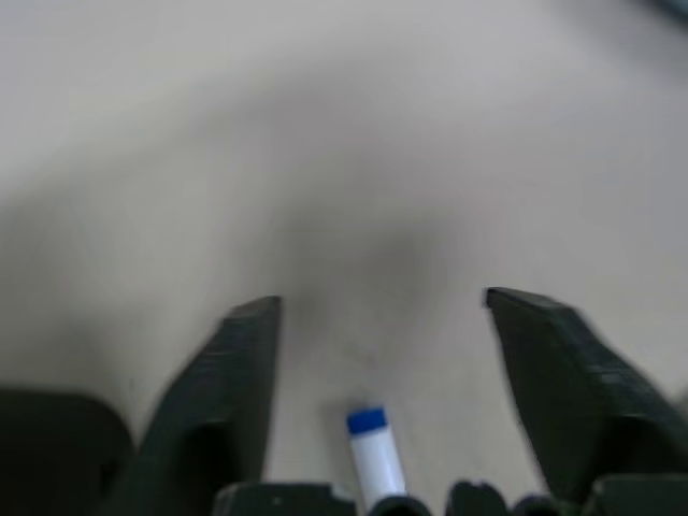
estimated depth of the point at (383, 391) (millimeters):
153
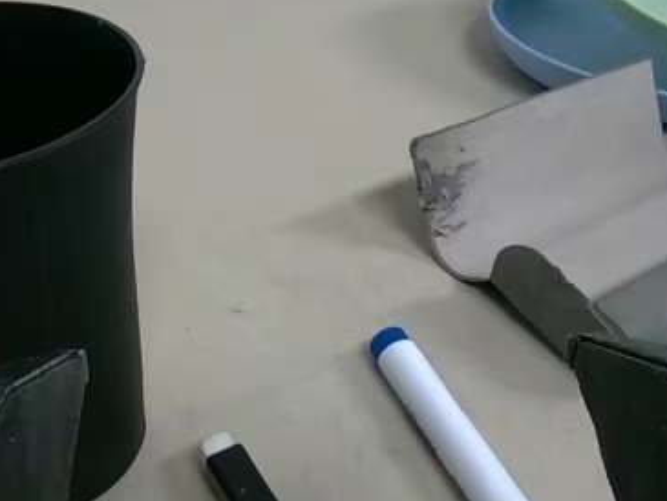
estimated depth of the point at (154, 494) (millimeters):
196
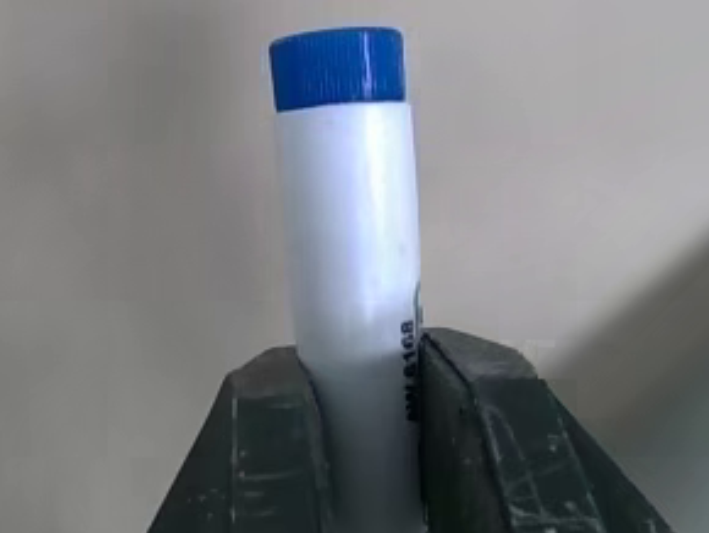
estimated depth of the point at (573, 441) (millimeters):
77
